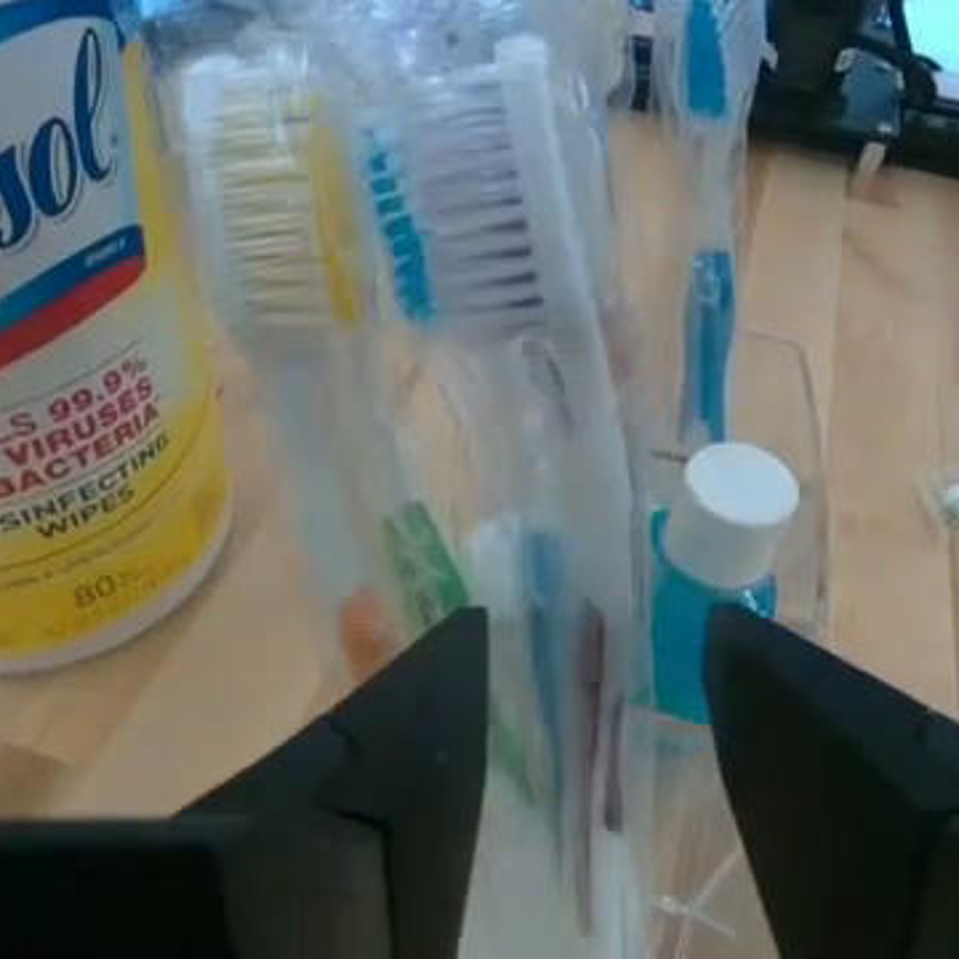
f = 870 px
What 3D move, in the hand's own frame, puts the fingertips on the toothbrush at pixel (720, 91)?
right: 0.020 m, up: 0.068 m and forward: 0.053 m
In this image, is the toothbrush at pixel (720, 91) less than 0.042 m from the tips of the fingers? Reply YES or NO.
NO
